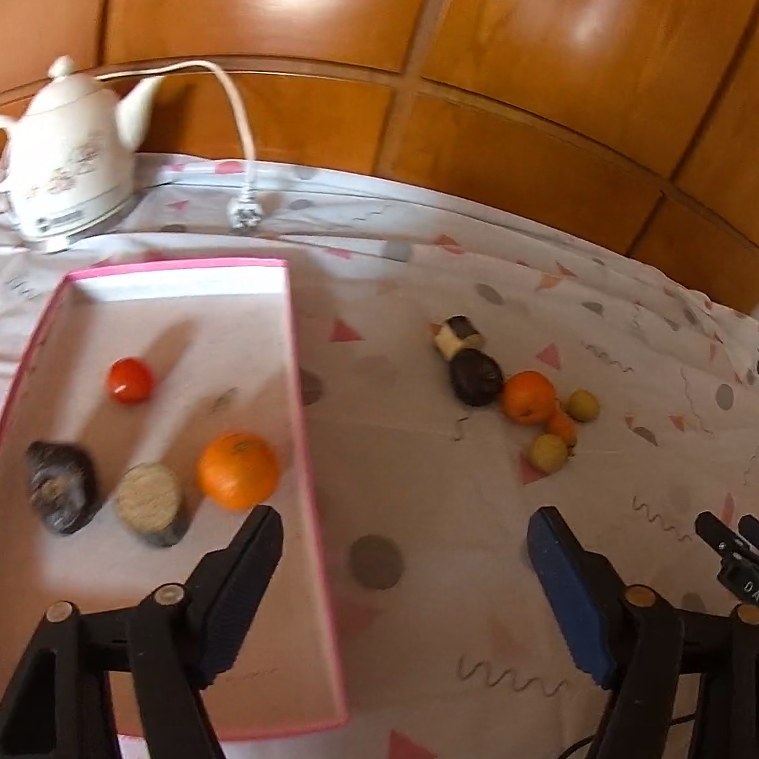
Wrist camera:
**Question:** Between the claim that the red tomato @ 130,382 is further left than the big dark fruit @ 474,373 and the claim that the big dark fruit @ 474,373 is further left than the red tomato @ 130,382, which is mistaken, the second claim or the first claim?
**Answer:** the second claim

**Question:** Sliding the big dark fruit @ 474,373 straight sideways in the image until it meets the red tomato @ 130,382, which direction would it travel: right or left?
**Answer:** left

